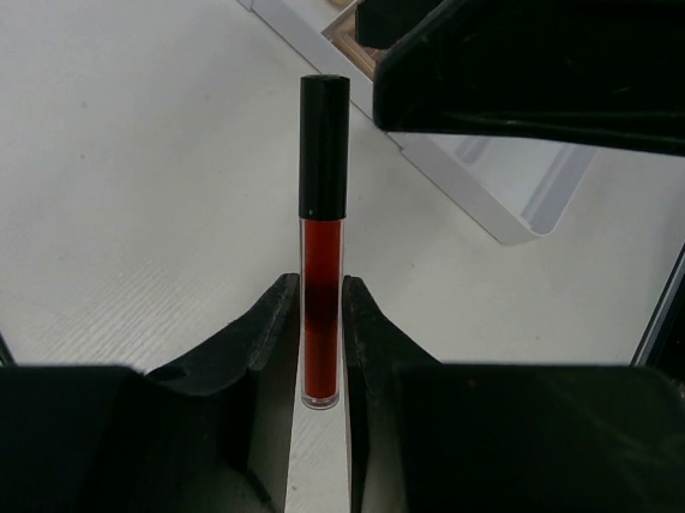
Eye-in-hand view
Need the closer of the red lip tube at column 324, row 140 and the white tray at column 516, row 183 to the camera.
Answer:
the red lip tube
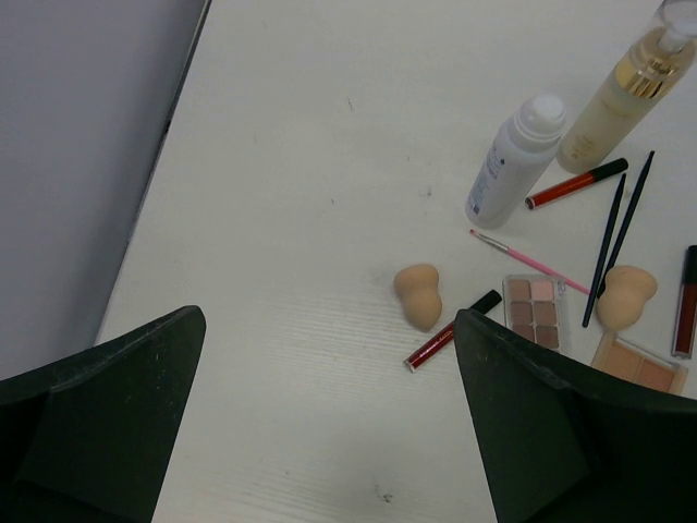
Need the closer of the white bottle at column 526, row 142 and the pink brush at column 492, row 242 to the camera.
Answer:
the white bottle
